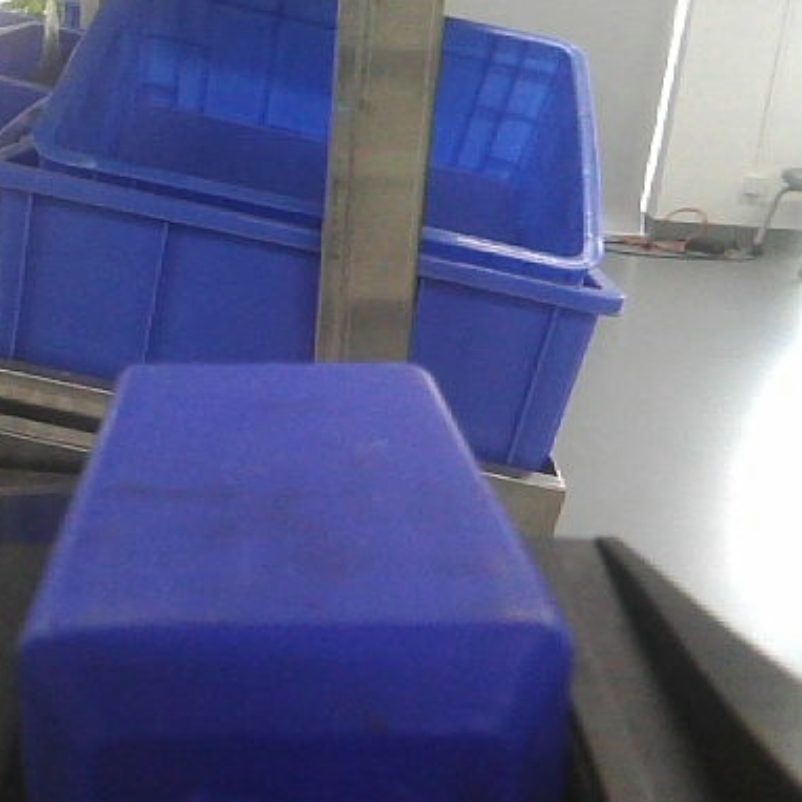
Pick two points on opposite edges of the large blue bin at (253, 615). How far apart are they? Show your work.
Real size: about 3.7 cm
Edge pixels: (30, 615), (559, 615)
Size in the image = 559 - 30 = 529 px
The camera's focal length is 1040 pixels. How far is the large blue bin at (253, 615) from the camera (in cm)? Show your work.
Distance from the camera = focal length * real size / size in the image = 1040 * 3.7 / 529 = 7.3 cm
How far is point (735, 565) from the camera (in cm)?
210.1
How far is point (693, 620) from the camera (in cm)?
9.2
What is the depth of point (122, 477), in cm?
9.1
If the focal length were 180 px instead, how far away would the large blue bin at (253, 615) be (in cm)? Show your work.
Distance from the camera = focal length * real size / size in the image = 180 * 3.7 / 529 = 1.3 cm
